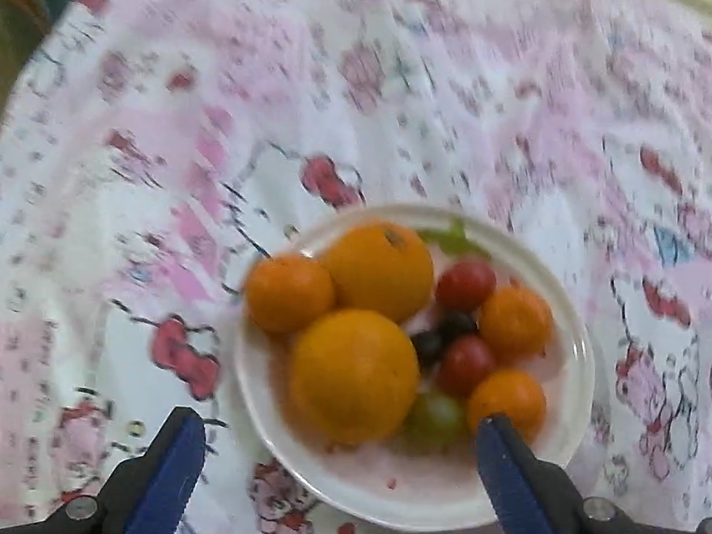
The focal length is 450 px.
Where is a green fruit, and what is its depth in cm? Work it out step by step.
Location: (436, 423)
Endpoints: (425, 451), (449, 396)
Span in pixels = √((449 − 425)² + (451 − 396)²) = 60 px
True span ≈ 3.1 cm
Distance from the camera = focal length × true span / span in pixels = 450 × 3.1 / 60 = 23.2 cm
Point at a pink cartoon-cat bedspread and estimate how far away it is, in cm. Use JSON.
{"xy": [260, 77], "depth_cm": 35.4}
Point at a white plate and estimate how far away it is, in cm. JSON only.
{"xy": [386, 487], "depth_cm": 20.8}
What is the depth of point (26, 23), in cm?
28.3
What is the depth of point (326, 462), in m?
0.210
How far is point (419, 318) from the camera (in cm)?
26.8
